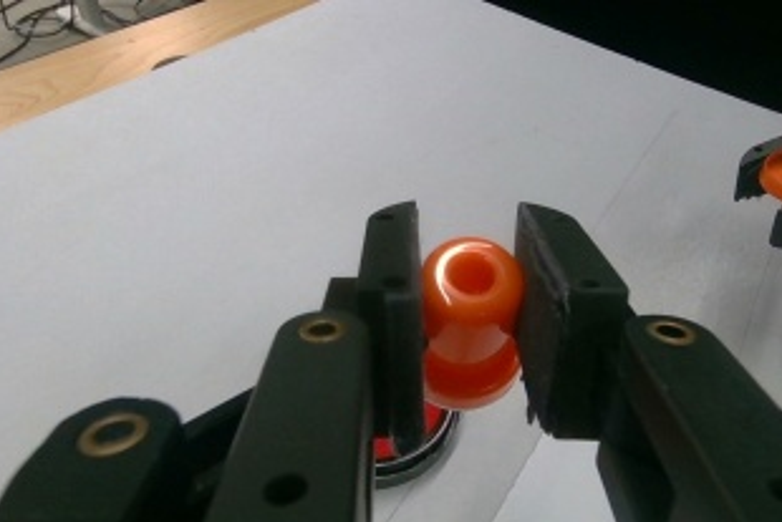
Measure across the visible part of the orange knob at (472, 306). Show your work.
True size ≈ 3.3 cm
Opposite edges: (472, 238), (472, 407)
Apparent size = 407 - 238 = 169 px
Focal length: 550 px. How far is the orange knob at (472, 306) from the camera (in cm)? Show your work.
Distance = focal length × true size / apparent size = 550 × 3.3 / 169 = 10.7 cm
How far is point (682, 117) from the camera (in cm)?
40.6
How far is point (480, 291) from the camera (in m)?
0.102
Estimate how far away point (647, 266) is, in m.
0.294
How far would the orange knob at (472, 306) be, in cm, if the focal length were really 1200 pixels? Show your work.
Distance = focal length × true size / apparent size = 1200 × 3.3 / 169 = 23.4 cm
